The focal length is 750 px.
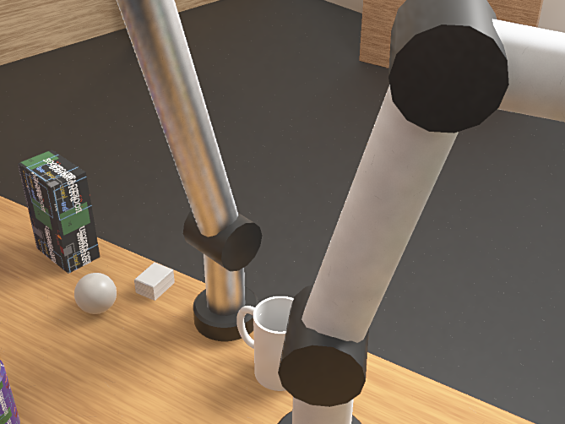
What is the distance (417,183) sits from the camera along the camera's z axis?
63.7cm

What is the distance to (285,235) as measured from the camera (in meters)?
2.473

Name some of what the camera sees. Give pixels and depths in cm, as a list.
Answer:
- ball [95,293]: 108.4 cm
- block [154,281]: 113.8 cm
- box [60,210]: 113.3 cm

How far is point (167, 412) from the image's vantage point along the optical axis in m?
0.970

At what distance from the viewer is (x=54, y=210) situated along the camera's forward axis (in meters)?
1.129

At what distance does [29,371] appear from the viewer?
40.45 inches

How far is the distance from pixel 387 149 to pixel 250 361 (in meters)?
0.507

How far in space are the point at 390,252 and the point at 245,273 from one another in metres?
1.648

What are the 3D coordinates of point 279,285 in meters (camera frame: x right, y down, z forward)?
(-0.010, 0.222, 2.263)

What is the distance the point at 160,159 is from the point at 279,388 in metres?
1.971

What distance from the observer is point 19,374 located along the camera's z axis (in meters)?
1.022

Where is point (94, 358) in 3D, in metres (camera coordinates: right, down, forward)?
(-0.260, 0.203, 1.047)

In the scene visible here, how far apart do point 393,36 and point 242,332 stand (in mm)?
537

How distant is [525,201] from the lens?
2644 mm

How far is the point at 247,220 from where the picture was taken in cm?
99.2
